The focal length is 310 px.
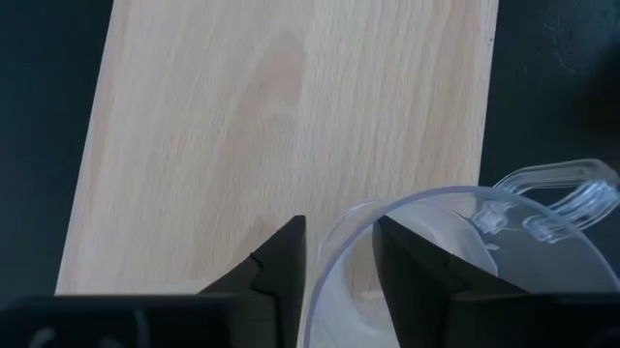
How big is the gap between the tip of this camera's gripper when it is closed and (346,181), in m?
0.052

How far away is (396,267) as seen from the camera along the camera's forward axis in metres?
0.083

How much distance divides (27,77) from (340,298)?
0.196 meters

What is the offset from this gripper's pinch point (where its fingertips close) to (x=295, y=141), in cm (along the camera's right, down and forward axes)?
(-1.9, -3.7, 5.0)

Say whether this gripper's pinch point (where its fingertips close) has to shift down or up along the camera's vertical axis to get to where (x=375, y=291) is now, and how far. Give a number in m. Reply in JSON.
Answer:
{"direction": "down", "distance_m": 0.036}

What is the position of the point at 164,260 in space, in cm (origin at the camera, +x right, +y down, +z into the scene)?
(-7.4, 4.2, 15.6)

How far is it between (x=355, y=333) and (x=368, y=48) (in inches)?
5.59

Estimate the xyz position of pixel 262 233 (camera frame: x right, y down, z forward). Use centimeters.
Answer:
(-2.5, 2.8, 15.6)

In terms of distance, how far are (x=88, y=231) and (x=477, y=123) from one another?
20.5cm

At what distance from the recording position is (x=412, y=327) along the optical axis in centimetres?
7.6

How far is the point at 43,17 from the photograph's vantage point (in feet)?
0.537

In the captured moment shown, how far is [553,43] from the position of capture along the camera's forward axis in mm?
168

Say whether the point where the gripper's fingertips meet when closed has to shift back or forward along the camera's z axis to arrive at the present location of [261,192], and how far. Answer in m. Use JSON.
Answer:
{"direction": "forward", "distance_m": 0.049}

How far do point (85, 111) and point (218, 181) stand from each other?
7.9 cm

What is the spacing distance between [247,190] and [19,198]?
11.7cm

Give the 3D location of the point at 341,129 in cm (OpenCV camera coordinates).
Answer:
(1.5, -2.5, 16.0)

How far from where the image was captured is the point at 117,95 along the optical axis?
16.2cm

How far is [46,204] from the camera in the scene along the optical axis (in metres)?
0.159

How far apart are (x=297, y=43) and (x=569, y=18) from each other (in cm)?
14.9

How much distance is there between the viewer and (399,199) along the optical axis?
0.154 metres

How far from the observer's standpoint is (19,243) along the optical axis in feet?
0.518

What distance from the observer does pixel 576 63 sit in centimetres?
16.8
